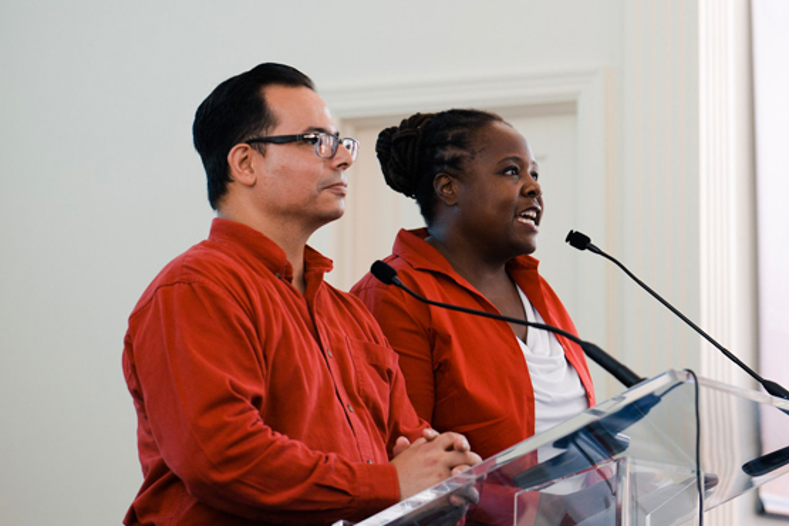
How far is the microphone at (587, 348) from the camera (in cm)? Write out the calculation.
Edge pixels: (371, 265), (643, 379)
Real size parallel to the image plane ~ 36.8 cm
Apparent size = sqrt((643 - 371)**2 + (379 - 265)**2) = 295 px
Focal length ~ 3140 px
Distance from the camera = focal length * real size / apparent size = 3140 * 36.8 / 295 = 391.7 cm
